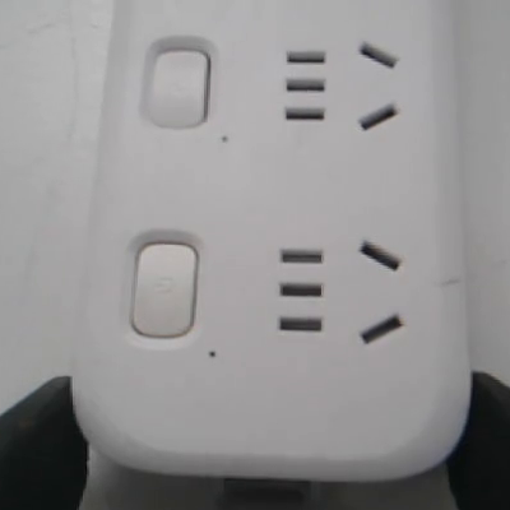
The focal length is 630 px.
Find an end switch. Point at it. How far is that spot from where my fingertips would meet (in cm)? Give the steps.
Where the fingertips would meet: pixel (272, 445), depth ≈ 12.0 cm
End switch: pixel (165, 286), depth ≈ 10.2 cm
Ahead = object depth − fingertip depth = 10.2 − 12.0 = -1.8 cm
Right of the fingertips ≈ -1.8 cm
Down from the fingertips ≈ -3.0 cm
Total distance = √(ahead² + right² + down²) = √((-1.8)² + (-1.8)² + (-3.0)²) = 3.9 cm
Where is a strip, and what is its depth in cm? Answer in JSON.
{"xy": [268, 191], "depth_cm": 10.5}
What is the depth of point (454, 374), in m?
0.097
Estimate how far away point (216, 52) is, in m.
0.114
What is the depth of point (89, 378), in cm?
9.8
